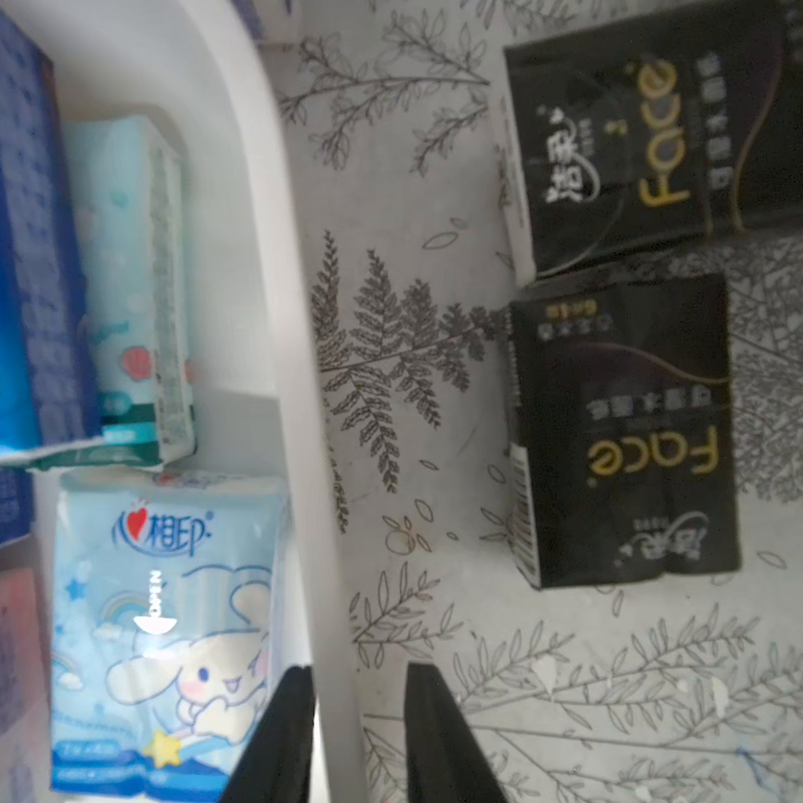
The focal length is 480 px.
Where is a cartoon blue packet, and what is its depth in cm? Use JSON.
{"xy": [165, 669], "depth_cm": 10.8}
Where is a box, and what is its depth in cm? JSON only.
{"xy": [617, 354], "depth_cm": 10.2}
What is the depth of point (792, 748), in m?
0.127
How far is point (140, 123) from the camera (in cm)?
10.6
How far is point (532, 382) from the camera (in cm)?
10.5
